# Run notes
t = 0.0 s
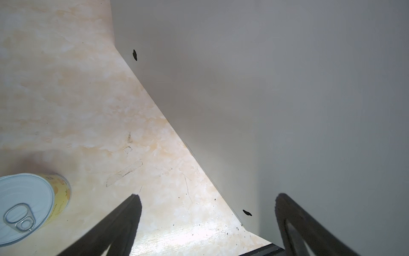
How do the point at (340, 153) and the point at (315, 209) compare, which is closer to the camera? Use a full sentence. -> Out of the point at (340, 153) and the point at (315, 209), closest to the camera is the point at (340, 153).
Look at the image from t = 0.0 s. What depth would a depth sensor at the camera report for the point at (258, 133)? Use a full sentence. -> The point at (258, 133) appears at a camera distance of 163 mm.
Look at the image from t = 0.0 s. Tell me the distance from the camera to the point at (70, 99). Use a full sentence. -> The image puts the point at (70, 99) at a depth of 271 mm.
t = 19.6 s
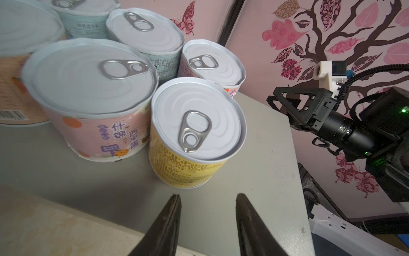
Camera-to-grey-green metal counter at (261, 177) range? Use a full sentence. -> The grey-green metal counter at (261, 177) lies at roughly 168 mm from the camera.
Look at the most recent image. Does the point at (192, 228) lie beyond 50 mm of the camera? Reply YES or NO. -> YES
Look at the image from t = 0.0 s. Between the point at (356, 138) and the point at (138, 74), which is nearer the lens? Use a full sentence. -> In the depth comparison of the point at (138, 74) and the point at (356, 138), the closer one is the point at (356, 138).
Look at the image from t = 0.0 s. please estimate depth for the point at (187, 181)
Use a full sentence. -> From where the picture was taken, the point at (187, 181) is about 328 mm away.
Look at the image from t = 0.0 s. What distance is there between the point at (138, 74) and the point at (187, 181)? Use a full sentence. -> The direct distance between the point at (138, 74) and the point at (187, 181) works out to 254 mm.
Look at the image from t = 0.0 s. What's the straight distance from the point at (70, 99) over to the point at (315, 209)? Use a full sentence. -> The 3D distance between the point at (70, 99) and the point at (315, 209) comes to 420 mm.
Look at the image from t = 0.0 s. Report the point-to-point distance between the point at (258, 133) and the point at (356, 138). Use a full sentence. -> A string stretched from the point at (258, 133) to the point at (356, 138) would measure 77 mm.
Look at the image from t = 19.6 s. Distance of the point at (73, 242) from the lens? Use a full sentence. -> The point at (73, 242) sits 322 mm from the camera.
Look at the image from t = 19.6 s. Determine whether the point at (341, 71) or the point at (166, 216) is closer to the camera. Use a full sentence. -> Between the point at (341, 71) and the point at (166, 216), the lens is nearest to the point at (166, 216).
